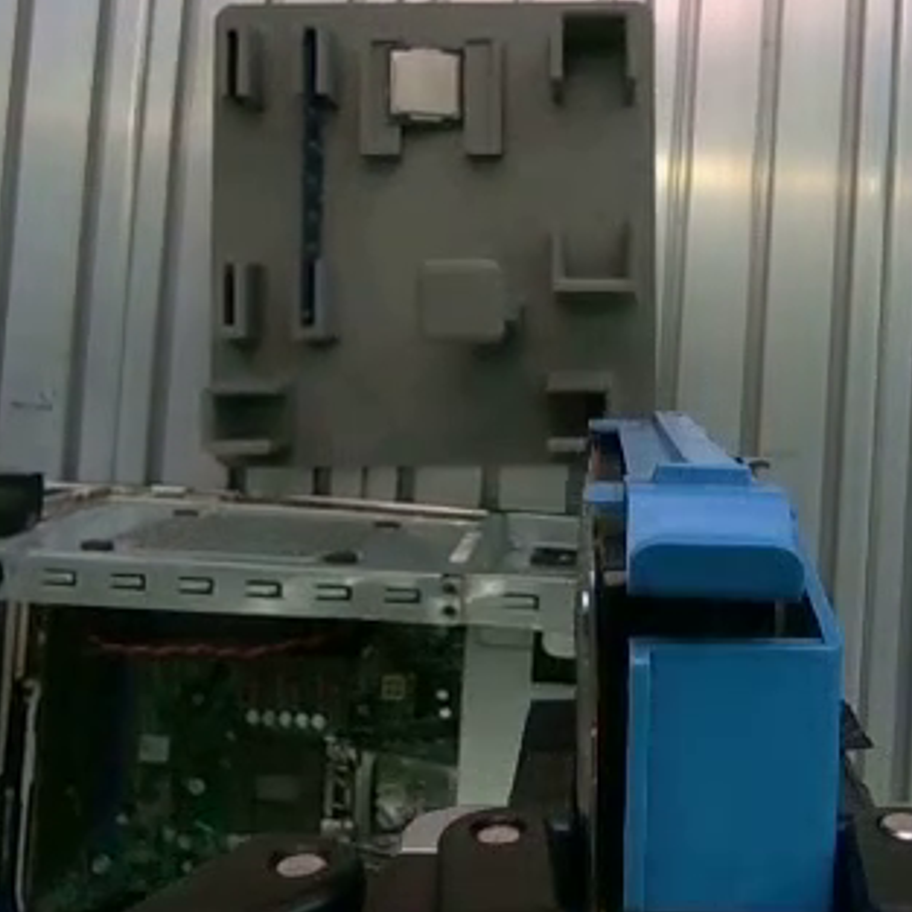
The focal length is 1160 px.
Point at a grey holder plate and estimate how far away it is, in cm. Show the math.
Pixel: (432, 222)
Opposite edges: (212, 245), (658, 255)
Apparent size = √((658 - 212)² + (255 - 245)²) = 446 px
Real size ≈ 20.8 cm
Depth = focal length · real size / apparent size = 1160 · 20.8 / 446 = 54.1 cm
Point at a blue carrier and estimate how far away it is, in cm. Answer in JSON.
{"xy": [715, 718], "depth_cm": 11.3}
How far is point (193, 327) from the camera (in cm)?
54.7
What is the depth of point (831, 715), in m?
0.11
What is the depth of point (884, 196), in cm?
55.4
